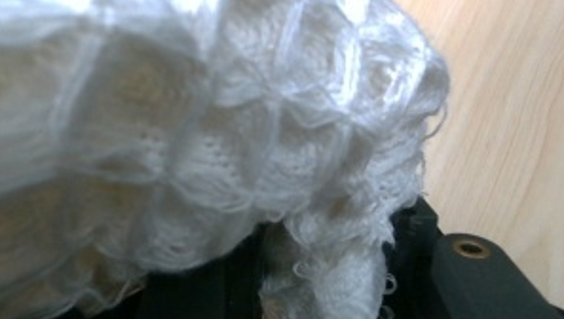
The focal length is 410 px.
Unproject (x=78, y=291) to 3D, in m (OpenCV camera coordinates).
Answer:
(-0.029, 0.019, 0.058)

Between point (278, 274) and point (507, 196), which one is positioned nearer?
point (278, 274)

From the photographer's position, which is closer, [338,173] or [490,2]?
[338,173]

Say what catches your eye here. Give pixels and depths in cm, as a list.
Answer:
- white cloth (156, 126): 5.2 cm

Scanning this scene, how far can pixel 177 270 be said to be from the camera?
0.066m

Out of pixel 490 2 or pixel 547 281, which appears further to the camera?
pixel 490 2

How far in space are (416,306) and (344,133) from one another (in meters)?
0.040

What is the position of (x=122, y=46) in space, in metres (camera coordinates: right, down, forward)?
(-0.018, -0.012, 0.045)

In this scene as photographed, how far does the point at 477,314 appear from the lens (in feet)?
0.190

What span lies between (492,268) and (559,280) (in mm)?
124

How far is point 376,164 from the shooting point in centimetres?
7.1

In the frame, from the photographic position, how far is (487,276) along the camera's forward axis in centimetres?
6.6

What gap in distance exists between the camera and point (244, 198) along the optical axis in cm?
6.1

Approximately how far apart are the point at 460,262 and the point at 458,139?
5.95 inches

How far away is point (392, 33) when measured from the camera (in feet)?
0.218

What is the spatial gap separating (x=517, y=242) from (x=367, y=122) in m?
0.145

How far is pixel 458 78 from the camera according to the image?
22.7 cm

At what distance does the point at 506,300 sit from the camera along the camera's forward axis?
6.1cm
